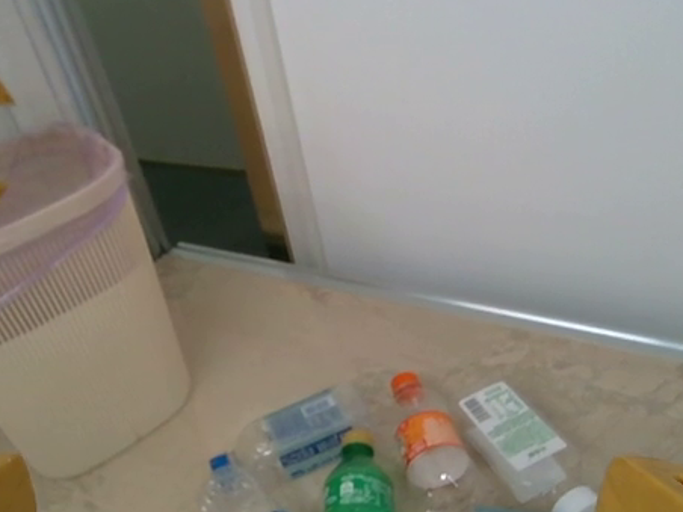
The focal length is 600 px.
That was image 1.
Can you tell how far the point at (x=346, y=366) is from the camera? 28 inches
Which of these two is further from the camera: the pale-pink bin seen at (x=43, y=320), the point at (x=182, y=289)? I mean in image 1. the point at (x=182, y=289)
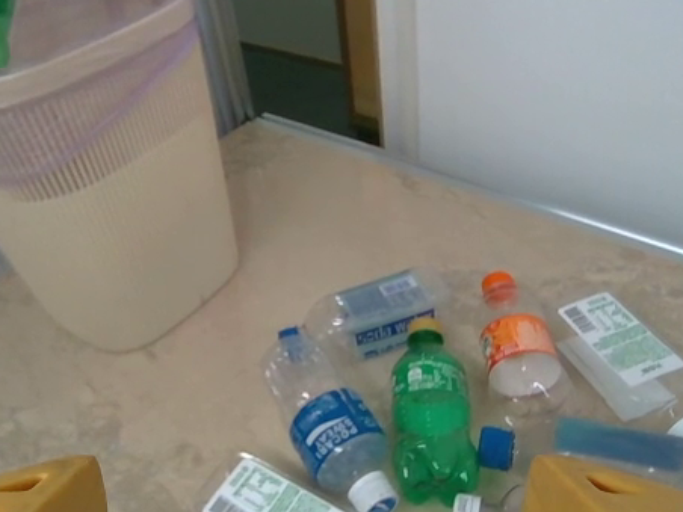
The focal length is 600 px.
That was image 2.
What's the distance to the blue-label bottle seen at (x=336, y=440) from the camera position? 17 inches
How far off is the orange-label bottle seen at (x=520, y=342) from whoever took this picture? 19 inches
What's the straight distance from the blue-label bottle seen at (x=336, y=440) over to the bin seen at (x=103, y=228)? 10 inches
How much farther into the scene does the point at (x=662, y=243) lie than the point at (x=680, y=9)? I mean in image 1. 5 inches
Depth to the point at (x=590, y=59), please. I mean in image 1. 24 inches
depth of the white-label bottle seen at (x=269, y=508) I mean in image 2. 16 inches
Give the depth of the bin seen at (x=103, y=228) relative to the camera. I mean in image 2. 20 inches
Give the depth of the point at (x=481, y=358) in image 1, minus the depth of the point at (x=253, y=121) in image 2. -11 inches
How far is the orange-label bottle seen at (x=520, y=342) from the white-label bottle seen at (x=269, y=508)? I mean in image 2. 9 inches
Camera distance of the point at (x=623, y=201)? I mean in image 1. 26 inches
